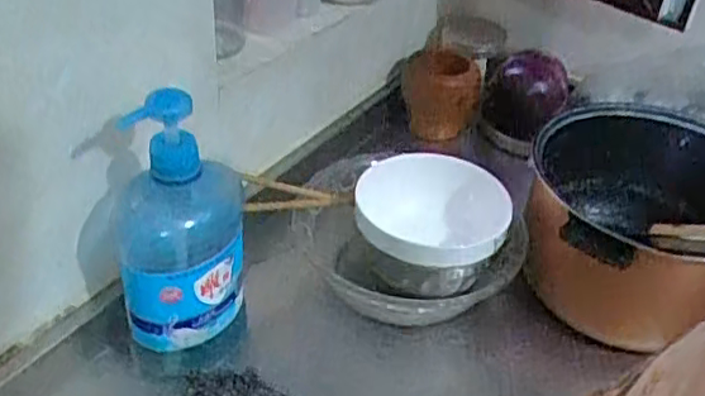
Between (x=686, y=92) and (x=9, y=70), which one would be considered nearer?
(x=9, y=70)

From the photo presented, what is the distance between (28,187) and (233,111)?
1.902 feet

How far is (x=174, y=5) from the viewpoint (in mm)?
674

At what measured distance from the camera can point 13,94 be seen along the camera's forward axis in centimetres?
52.3

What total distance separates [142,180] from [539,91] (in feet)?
2.044

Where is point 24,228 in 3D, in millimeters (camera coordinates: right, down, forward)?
(-254, 24, 571)

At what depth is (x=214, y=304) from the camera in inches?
23.66

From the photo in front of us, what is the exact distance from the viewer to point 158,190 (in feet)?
1.809

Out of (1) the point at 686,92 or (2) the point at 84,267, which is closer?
(2) the point at 84,267

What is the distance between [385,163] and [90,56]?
0.994 feet

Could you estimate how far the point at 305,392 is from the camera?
0.705m

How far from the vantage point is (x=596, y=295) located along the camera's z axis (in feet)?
2.075

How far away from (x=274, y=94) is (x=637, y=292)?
58.2 centimetres

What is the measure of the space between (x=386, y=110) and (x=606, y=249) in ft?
1.245

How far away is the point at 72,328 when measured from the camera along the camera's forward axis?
2.070 feet

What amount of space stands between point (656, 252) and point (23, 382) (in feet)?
1.756

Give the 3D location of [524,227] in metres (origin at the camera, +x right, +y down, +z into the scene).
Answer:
(0.153, 0.026, 0.656)

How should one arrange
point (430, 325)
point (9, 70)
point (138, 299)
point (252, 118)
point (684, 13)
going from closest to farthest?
1. point (9, 70)
2. point (138, 299)
3. point (430, 325)
4. point (684, 13)
5. point (252, 118)

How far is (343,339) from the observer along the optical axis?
0.693 metres

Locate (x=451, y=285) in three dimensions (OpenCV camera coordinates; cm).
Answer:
(8.9, 7.9, 66.7)

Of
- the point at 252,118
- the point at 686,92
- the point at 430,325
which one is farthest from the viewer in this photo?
the point at 252,118

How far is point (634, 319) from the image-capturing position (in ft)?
2.153

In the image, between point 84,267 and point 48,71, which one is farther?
point 84,267
